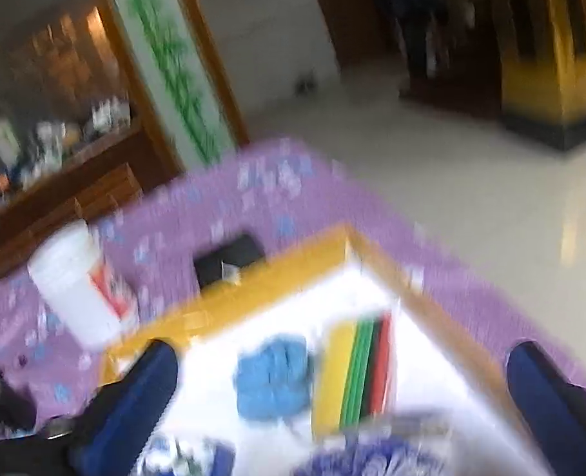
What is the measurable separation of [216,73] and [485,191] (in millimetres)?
1286

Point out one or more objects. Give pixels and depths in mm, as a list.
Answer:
- box (266, 275): 318 mm
- wrapper (382, 475): 151 mm
- blue cloth (276, 378): 231 mm

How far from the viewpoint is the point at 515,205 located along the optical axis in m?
1.513

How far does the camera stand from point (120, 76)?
1.167 meters

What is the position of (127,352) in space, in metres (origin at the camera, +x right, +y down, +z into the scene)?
(-0.141, 0.095, 0.304)

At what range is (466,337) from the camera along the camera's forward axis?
0.188m

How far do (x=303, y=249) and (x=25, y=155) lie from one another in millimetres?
1339

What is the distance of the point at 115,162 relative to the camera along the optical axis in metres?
1.163

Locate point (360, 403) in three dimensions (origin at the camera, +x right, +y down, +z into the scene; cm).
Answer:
(3.6, 9.2, 20.5)

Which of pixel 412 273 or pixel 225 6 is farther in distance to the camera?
pixel 225 6

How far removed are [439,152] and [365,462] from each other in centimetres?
222.5

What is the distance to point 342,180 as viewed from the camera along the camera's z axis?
1.629 feet

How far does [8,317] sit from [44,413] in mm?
310

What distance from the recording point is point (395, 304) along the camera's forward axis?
0.279 metres

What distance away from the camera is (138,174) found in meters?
1.210

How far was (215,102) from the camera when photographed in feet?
4.428

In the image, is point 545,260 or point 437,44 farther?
point 437,44

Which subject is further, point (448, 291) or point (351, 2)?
point (351, 2)
